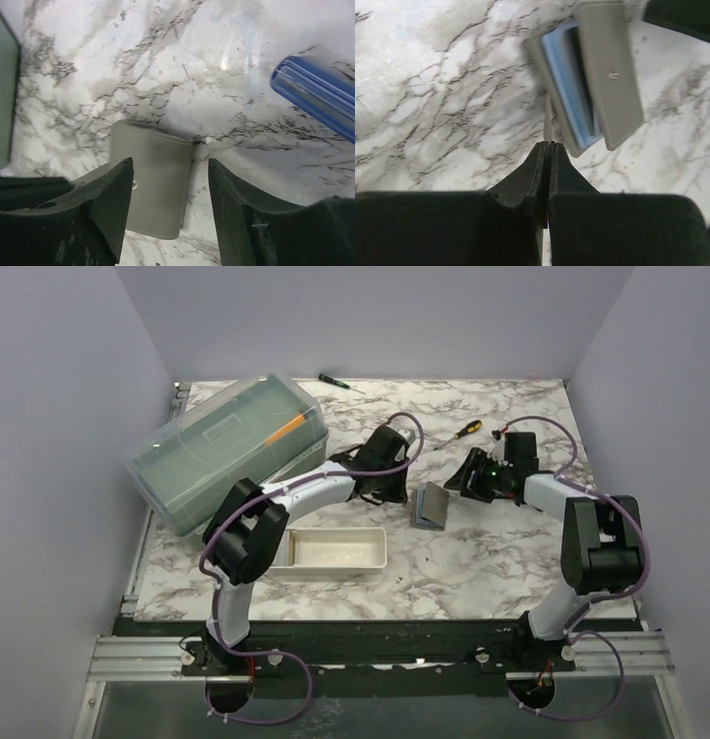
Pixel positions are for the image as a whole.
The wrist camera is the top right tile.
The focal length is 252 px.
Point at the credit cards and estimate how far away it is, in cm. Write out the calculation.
Position in the image: (567, 81)
Opposite edges: (557, 27), (584, 149)
Span in the image = √((584 - 557)² + (149 - 27)²) = 125 px
Actual span ≈ 9.5 cm
Depth = focal length · actual span / span in the image = 252 · 9.5 / 125 = 19.2 cm
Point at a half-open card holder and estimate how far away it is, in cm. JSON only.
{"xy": [607, 79], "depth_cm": 18.1}
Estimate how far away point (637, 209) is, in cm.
3.2
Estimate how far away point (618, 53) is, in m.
0.190
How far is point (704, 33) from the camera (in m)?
0.145
